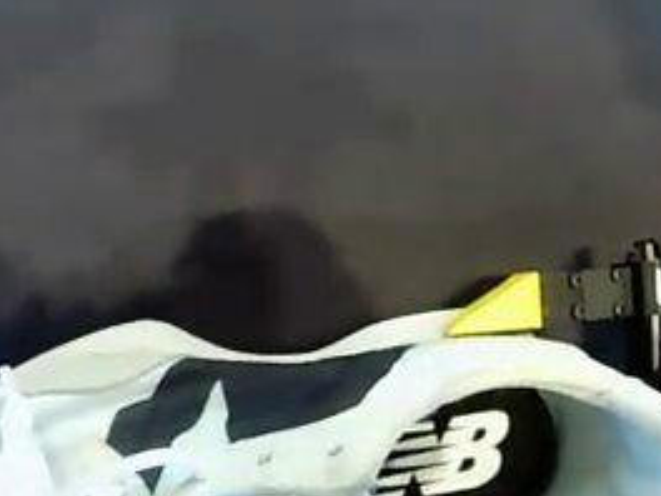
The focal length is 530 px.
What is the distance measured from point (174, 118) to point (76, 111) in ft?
0.139

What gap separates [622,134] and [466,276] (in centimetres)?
13.9

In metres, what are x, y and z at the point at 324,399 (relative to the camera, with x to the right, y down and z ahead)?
(-0.001, 0.037, 0.128)

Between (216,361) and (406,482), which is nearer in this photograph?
(216,361)

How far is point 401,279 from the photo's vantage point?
0.227 m

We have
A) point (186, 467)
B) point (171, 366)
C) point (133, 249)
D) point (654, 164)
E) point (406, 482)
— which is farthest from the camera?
point (654, 164)

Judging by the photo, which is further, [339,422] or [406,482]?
[406,482]

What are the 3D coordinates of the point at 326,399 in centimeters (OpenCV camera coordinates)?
(-0.1, 3.7, 12.8)

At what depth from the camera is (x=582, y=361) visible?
0.147 metres

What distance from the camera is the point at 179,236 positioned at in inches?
8.15

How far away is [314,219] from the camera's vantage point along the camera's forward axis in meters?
0.221

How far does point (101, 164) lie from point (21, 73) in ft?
0.198

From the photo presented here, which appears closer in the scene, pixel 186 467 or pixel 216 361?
pixel 186 467

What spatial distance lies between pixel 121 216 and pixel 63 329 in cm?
5.2

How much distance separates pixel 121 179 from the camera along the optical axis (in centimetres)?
20.4

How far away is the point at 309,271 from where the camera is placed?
218 millimetres

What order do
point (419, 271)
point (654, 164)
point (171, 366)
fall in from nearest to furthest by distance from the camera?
point (171, 366) → point (419, 271) → point (654, 164)

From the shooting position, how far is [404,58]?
0.238 meters

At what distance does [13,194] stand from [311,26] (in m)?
0.149

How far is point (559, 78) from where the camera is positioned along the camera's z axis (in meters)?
0.261

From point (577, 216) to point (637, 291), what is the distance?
0.070 meters

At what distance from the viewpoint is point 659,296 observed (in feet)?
0.618

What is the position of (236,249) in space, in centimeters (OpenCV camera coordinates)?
(-3.8, 0.0, 21.2)
